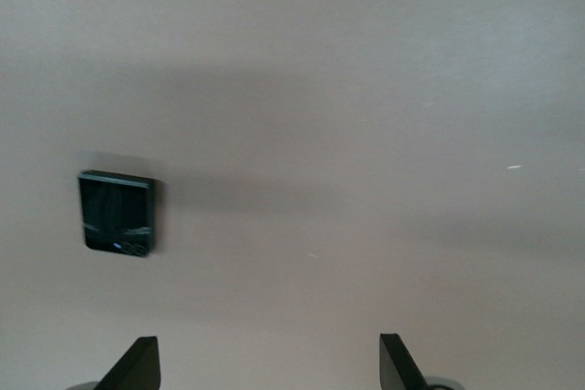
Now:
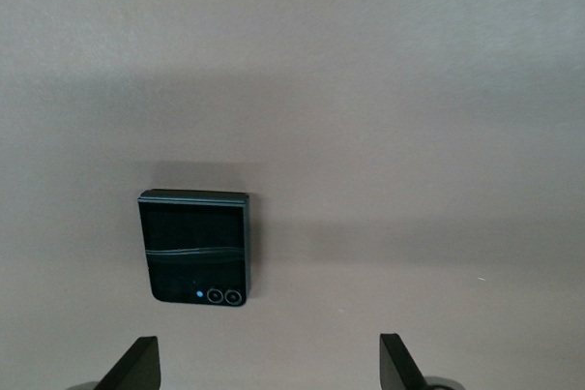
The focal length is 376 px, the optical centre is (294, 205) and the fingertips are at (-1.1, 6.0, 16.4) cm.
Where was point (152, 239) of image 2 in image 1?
[87, 204]
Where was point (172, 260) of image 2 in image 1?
[99, 220]
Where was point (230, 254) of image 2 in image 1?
[138, 219]
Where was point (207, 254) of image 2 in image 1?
[123, 219]
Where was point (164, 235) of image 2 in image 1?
[95, 203]
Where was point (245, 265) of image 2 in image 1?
[148, 229]
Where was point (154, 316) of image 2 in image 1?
[86, 261]
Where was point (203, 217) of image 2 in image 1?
[121, 192]
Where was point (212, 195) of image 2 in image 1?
[129, 179]
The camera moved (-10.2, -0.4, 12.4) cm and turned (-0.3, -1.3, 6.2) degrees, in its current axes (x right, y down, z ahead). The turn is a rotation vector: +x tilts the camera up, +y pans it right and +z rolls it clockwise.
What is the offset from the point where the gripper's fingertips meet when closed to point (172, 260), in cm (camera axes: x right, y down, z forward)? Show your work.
Same point in image 1: (99, 220)
Lens distortion: small
With the camera's turn undone = (99, 220) rotated by (0.3, 1.3, -6.2) degrees = (112, 238)
Parallax in x = 112 - 172 = -60 px
Pixels from centre = 112 - 294 = -182 px
Depth = (focal length * move right - pixels from centre * move ahead) / parallax = (376 * (-10.2) - (-182) * 12.4) / (-60) = (-3835.2 - (-2256.8)) / (-60) = -1578.4 / (-60) = 26.3 cm
Right of the camera = (x - centre x) * depth / focal length = (172 - 294) * 26.3 / 376 = -8.5 cm
Down from the camera = (y - centre y) * depth / focal length = (260 - 205) * 26.3 / 376 = 3.8 cm
From the fingertips = (right, down, depth) - fingertips = (-8.5, 3.8, 26.3) - (-1.1, 6.0, 16.4) = (-7.4, -2.2, 9.9) cm
Would the fingertips close on that exact spot? no
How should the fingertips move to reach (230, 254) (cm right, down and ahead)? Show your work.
Same point in image 1: (138, 219)
Lens distortion: small
With the camera's turn undone = (138, 219) rotated by (0.3, 1.3, -6.2) degrees = (150, 233)
Parallax in x = 150 - 230 = -80 px
Pixels from centre = 150 - 294 = -144 px
Depth = (focal length * move right - pixels from centre * move ahead) / parallax = (376 * (-10.2) - (-144) * 12.4) / (-80) = (-3835.2 - (-1785.6)) / (-80) = -2049.6 / (-80) = 25.6 cm
Right of the camera = (x - centre x) * depth / focal length = (230 - 294) * 25.6 / 376 = -4.4 cm
Down from the camera = (y - centre y) * depth / focal length = (254 - 205) * 25.6 / 376 = 3.3 cm
From the fingertips = (right, down, depth) - fingertips = (-4.4, 3.3, 25.6) - (-1.1, 6.0, 16.4) = (-3.3, -2.7, 9.2) cm
Would the fingertips close on that exact spot? no
